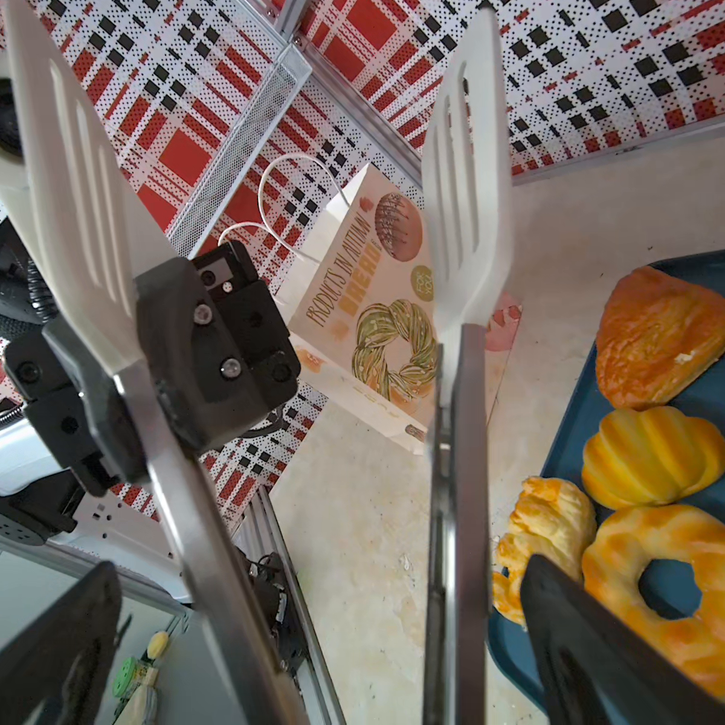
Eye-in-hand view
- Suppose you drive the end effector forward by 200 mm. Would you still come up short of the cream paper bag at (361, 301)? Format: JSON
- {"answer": true}
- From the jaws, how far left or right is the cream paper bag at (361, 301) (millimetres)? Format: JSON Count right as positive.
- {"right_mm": 51}
